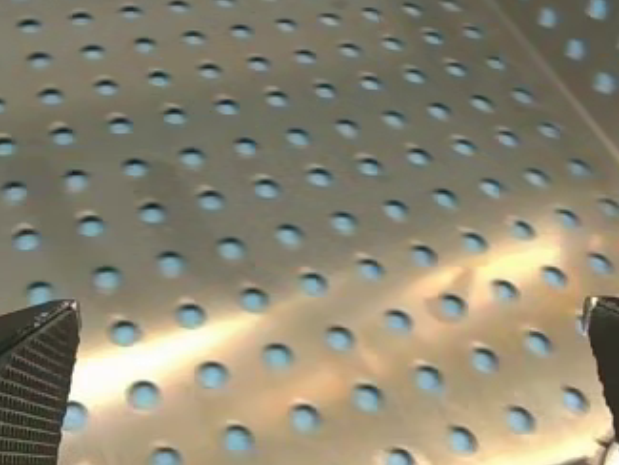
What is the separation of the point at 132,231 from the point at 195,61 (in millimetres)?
71

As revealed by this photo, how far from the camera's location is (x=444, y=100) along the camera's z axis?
0.261 meters

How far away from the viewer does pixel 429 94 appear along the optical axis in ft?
0.859

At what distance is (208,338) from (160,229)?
0.118ft

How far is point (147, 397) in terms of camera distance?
185 millimetres

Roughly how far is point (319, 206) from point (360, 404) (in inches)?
2.43

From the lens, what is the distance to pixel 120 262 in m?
0.204

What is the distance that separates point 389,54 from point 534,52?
0.181 ft

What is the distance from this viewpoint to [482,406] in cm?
20.0

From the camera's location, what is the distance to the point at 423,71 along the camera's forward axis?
0.267 metres

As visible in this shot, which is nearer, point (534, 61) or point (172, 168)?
point (172, 168)

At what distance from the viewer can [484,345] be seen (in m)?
0.211

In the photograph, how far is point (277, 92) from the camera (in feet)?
0.823

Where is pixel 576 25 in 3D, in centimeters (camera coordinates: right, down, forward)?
(9.3, -7.3, 27.4)

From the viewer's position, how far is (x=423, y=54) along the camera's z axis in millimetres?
273

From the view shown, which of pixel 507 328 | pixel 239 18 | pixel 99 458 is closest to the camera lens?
pixel 99 458

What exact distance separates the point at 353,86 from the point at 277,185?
5.1 centimetres

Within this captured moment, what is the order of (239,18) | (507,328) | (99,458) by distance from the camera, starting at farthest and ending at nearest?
(239,18), (507,328), (99,458)

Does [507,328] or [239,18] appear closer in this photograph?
[507,328]

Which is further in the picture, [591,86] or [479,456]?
[591,86]

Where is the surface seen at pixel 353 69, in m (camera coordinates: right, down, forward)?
(0.015, -0.056, 0.262)

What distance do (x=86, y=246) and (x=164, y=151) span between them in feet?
0.134

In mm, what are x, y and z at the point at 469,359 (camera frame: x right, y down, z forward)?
(43, 34, 208)
